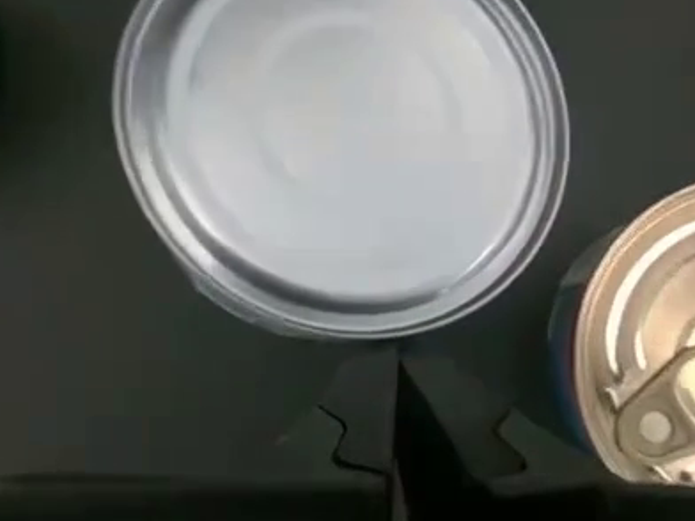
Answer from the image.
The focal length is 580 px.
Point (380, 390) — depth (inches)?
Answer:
3.1 inches
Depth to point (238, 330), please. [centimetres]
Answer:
18.2 centimetres
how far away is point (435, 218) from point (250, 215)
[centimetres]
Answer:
3.5 centimetres
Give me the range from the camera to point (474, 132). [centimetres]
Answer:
11.3 centimetres
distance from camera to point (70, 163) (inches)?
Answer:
7.5 inches
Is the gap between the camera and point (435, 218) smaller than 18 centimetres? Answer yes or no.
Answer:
Yes
